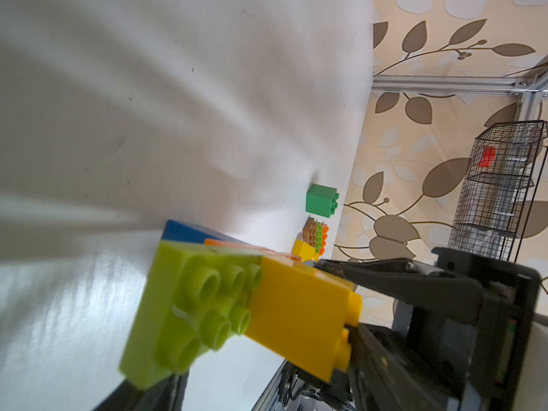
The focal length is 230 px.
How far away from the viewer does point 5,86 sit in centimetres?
6.0

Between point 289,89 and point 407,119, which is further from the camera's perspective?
point 407,119

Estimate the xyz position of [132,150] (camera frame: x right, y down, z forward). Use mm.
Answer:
(-60, -22, 96)

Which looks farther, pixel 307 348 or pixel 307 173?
pixel 307 173

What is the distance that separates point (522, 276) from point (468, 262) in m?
0.03

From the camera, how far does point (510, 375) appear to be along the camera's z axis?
129 millimetres

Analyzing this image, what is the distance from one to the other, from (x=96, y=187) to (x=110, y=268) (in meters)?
0.04

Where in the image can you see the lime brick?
[182,306]

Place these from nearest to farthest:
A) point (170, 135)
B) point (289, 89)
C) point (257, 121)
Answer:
point (170, 135), point (257, 121), point (289, 89)

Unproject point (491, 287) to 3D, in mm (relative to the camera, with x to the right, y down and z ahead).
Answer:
(136, 48, 147)

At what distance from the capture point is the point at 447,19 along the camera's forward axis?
513 mm

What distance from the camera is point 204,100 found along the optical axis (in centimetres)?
12.5

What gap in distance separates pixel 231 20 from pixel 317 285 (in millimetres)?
140

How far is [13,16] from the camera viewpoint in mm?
59

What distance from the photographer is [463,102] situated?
71.1 cm

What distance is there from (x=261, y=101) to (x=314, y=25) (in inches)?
4.87

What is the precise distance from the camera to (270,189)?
22.8cm

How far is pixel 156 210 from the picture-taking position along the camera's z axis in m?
0.11
